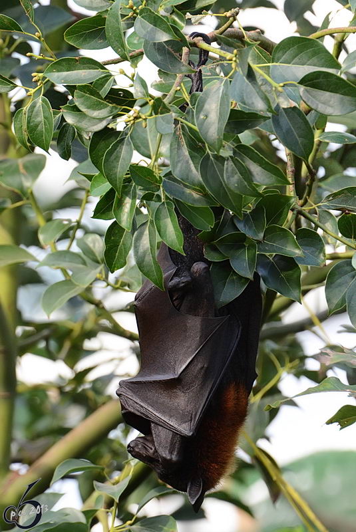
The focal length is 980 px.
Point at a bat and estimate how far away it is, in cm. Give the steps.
Position in the image: (190, 372)
Edges: (194, 229), (194, 508)
Size in pixels = 508 - 229 = 279 px
Physical size ≈ 24.0 cm
Distance = focal length * physical size / size in pixels = 980 * 24.0 / 279 = 84.3 cm
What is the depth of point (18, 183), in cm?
104.5
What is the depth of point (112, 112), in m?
0.68
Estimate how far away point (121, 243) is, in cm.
72.9
